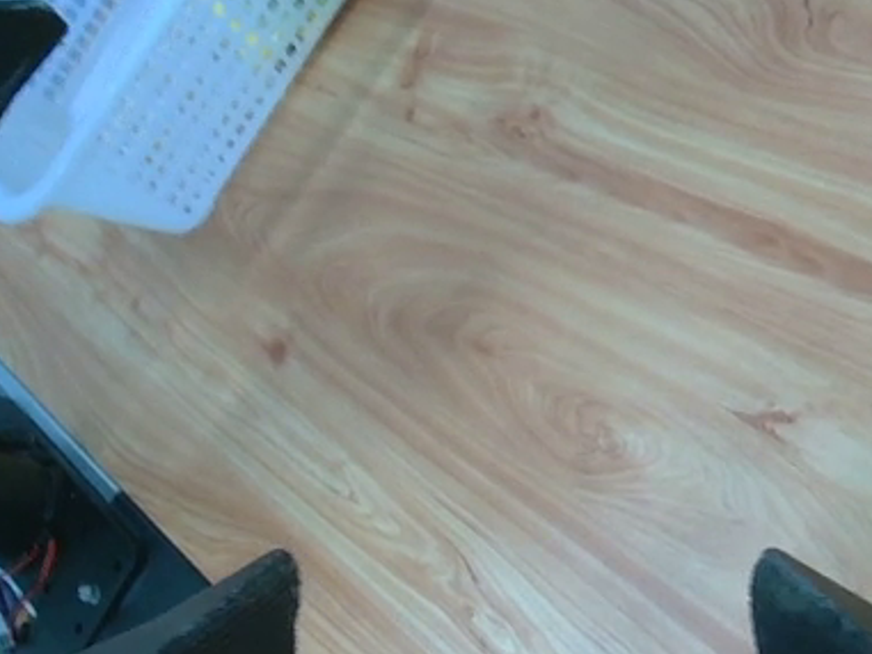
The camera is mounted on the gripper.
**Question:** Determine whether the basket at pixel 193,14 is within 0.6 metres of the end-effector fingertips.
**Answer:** yes

